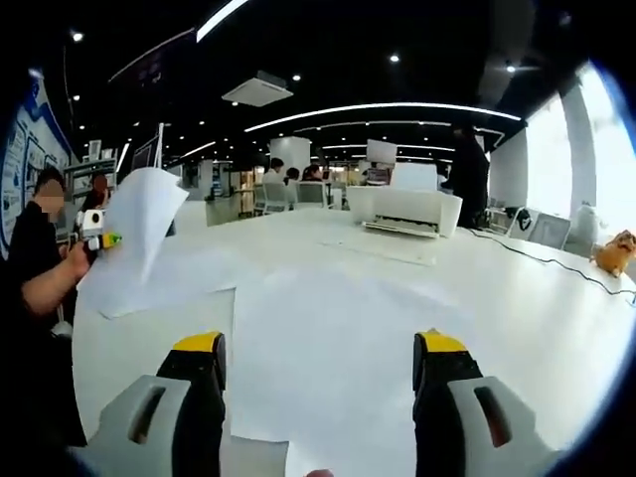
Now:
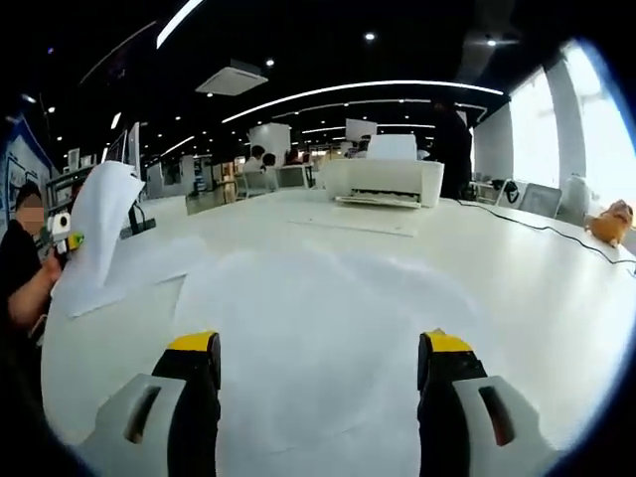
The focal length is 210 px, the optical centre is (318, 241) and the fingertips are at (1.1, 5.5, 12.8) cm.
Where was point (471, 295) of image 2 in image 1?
[480, 323]
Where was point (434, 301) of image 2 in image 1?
[448, 324]
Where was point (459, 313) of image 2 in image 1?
[468, 335]
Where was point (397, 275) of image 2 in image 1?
[416, 301]
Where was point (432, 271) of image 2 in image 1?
[447, 300]
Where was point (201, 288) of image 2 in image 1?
[244, 301]
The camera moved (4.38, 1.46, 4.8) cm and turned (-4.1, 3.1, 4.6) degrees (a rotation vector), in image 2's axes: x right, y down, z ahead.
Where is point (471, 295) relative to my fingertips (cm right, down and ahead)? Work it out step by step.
In image 1: (480, 323)
Lens distortion: too large to triangulate
Estimated depth ≈ 17.5 cm
Right of the camera ≈ 16.3 cm
Down from the camera ≈ 5.8 cm
Offset = (right, down, depth) - fingertips = (16.3, 5.8, 17.5) - (1.1, 5.5, 12.8) = (15.2, 0.3, 4.7) cm
Would closing now pinch that exact spot? no
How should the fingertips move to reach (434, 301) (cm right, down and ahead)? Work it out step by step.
In image 1: (448, 324)
Lens distortion: too large to triangulate
Estimated depth ≈ 17.7 cm
Right of the camera ≈ 11.4 cm
Down from the camera ≈ 5.9 cm
Offset = (right, down, depth) - fingertips = (11.4, 5.9, 17.7) - (1.1, 5.5, 12.8) = (10.3, 0.4, 4.9) cm
Would closing now pinch that exact spot? no
